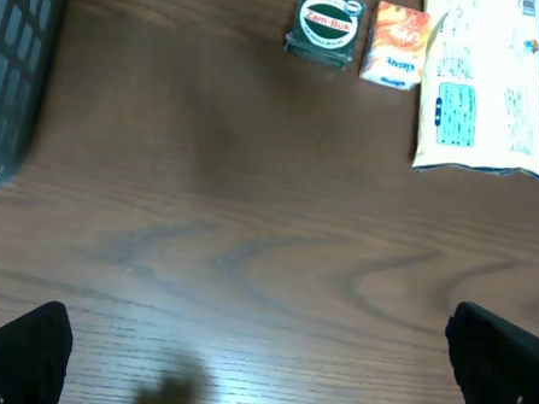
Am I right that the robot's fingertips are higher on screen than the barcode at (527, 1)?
No.
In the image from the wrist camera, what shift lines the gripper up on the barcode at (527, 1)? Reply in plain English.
Lining the jaws up with the barcode at (527, 1) requires a translation of 26.4 centimeters right and 6.9 centimeters up.
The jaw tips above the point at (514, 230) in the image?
No.
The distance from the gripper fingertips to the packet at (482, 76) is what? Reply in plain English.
Distance from the fingertips to the packet at (482, 76): 36.9 centimeters.
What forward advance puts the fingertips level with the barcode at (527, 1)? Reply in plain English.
Looking down the gripper's axis, the fingertips are behind the barcode at (527, 1) by 34.9 centimeters.
